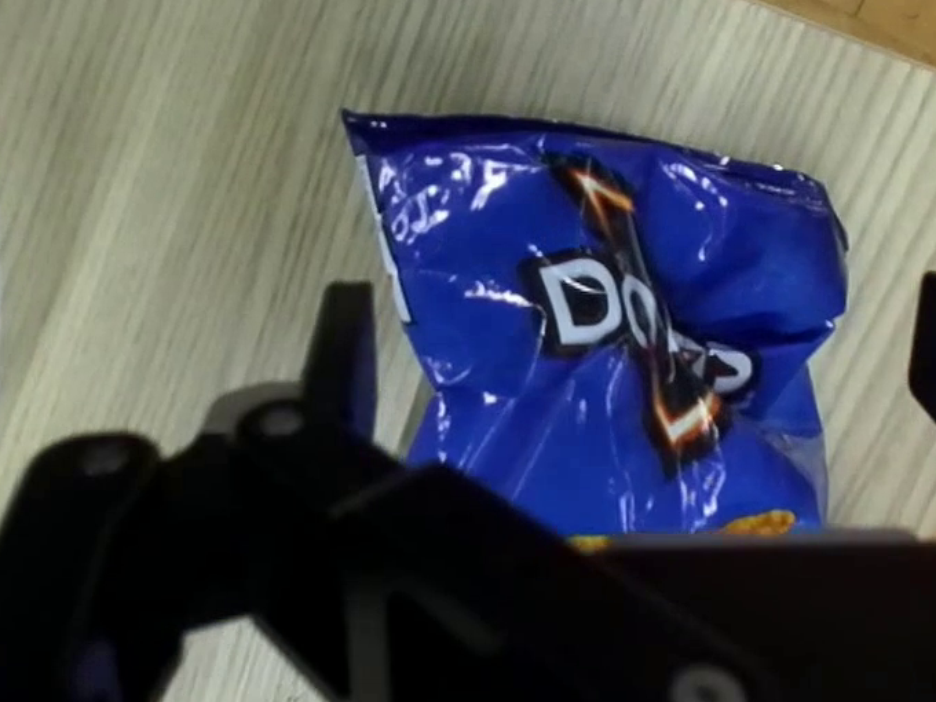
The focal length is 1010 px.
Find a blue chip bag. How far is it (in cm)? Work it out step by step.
Position in the image: (615, 264)
Endpoints: (405, 323), (828, 332)
Span in the image = sqrt((828 - 405)^2 + (332 - 323)^2) = 423 px
True span ≈ 9.6 cm
Distance = focal length * true span / span in the image = 1010 * 9.6 / 423 = 22.9 cm
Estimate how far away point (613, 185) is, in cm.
21.3
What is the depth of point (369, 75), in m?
0.24
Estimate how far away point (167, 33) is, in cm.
24.1
